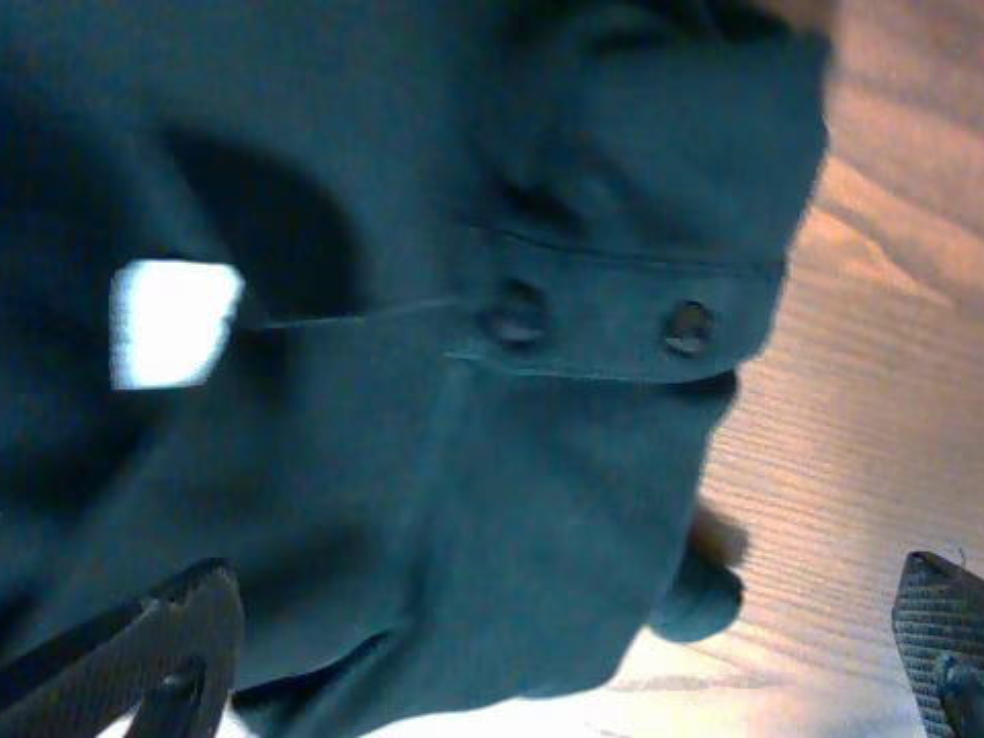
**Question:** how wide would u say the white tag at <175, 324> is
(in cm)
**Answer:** My estimate is 3.7 cm.

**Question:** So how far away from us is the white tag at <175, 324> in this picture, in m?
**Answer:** Looks like 0.202 m.

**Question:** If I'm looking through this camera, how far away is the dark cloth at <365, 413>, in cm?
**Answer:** Roughly 20.8 cm.

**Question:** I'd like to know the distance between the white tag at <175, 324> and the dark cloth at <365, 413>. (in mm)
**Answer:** I get 63 mm.

